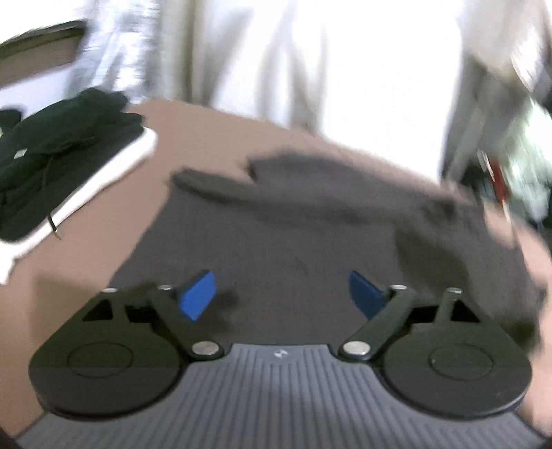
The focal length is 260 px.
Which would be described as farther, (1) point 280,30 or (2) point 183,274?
(1) point 280,30

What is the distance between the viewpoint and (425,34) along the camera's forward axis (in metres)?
0.520

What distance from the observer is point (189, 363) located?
6.0 centimetres

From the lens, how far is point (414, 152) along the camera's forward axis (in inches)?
27.15

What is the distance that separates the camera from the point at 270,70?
0.729 m

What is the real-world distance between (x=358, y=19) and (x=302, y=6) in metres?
0.180

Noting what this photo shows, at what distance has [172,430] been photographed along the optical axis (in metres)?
0.035

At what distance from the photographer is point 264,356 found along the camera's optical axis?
61 mm

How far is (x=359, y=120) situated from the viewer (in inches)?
26.79

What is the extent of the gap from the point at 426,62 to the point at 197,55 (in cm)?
95.7

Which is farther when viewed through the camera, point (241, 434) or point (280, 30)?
point (280, 30)

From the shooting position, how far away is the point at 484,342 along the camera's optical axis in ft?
0.174

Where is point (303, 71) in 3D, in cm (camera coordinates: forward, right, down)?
(67.3, 7.1, -46.2)

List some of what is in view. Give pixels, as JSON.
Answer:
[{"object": "dark grey garment", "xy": [311, 224]}]

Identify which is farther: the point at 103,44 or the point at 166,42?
the point at 166,42

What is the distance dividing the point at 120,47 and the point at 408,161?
1.131 metres

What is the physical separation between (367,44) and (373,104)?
19.0 centimetres

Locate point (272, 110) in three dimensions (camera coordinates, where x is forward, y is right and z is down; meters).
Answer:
(0.790, -0.024, -0.382)
